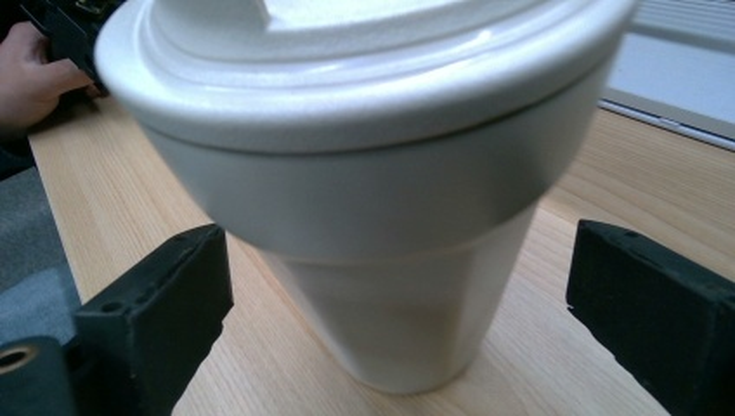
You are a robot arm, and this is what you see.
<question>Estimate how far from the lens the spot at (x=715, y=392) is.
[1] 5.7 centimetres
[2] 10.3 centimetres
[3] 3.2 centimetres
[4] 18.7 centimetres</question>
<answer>1</answer>
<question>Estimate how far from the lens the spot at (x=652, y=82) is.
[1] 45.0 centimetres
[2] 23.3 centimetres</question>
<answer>2</answer>
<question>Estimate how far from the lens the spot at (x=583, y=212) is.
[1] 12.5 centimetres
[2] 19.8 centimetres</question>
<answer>2</answer>
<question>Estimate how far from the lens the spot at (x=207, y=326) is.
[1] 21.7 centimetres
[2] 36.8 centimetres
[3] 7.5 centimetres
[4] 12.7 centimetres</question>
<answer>3</answer>
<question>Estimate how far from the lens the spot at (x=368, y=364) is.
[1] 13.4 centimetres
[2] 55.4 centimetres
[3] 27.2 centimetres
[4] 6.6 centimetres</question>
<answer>1</answer>
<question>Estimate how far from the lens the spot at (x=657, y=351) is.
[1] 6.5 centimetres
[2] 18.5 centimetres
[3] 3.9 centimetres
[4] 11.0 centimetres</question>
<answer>1</answer>
